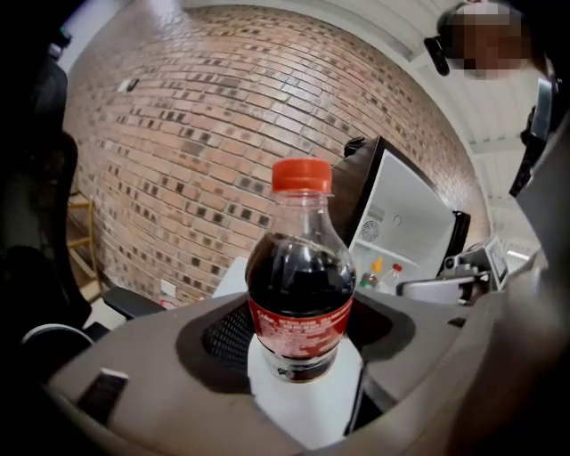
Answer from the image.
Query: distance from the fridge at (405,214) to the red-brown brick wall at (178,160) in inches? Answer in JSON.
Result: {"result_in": 38.6}
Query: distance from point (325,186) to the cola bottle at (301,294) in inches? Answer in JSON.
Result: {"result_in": 2.3}
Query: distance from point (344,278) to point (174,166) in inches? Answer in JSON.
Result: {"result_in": 28.6}
